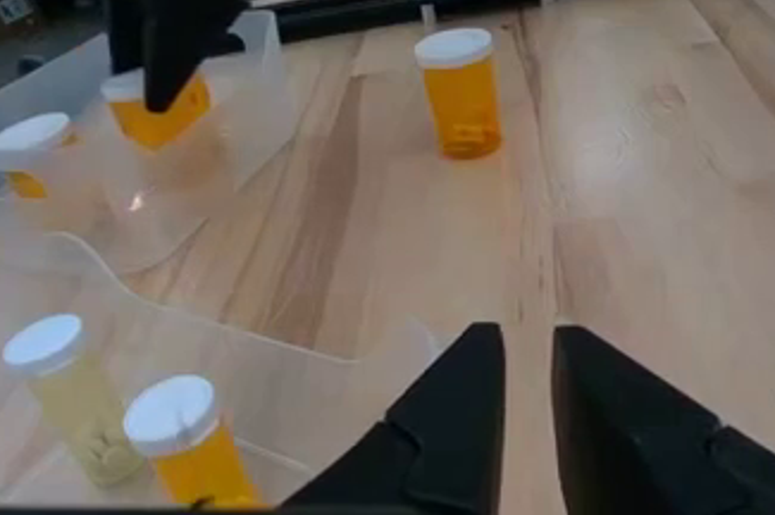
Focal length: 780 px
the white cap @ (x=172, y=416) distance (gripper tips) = 5.9 inches
